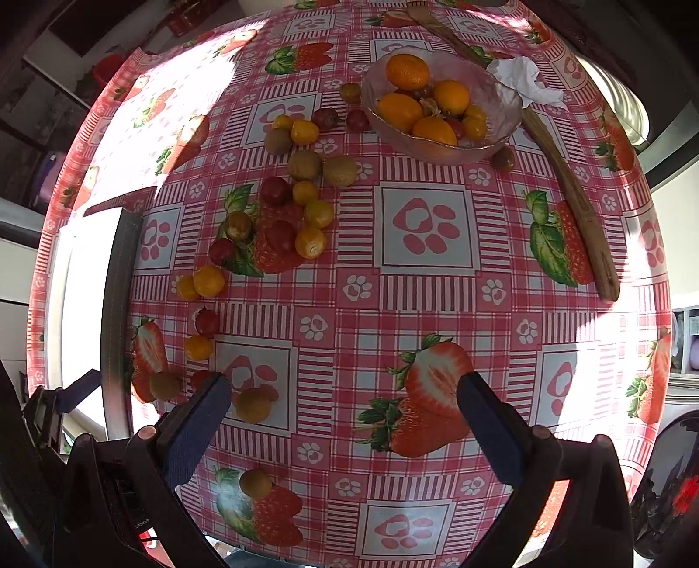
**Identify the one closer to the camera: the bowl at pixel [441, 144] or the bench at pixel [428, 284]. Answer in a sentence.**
The bowl is closer.

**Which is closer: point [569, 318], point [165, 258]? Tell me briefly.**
Going with point [569, 318].

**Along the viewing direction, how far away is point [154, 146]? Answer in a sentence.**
It's about 9.6 in away.

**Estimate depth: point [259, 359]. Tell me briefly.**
Approximately 7.4 in.

